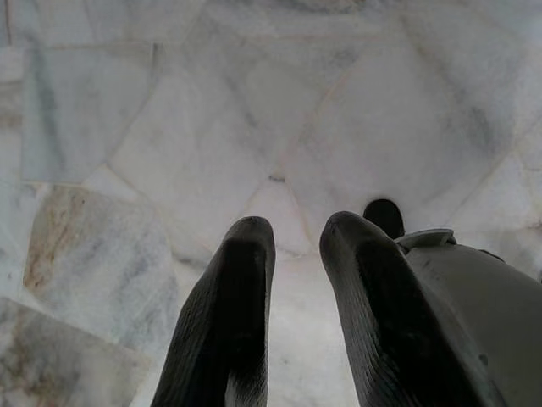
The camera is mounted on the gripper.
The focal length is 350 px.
The actual distance between the spot at (109, 326) and the spot at (382, 99) is close to 74.4cm.
As the crow flies, the spot at (58, 230) to the spot at (378, 187) is 71.2cm.
The camera is separated from the spot at (462, 71) by 60.0cm.
The scene depth at the spot at (109, 326) is 76.7cm.
From the viewpoint of this photo, the spot at (382, 99) is 62.8cm away.
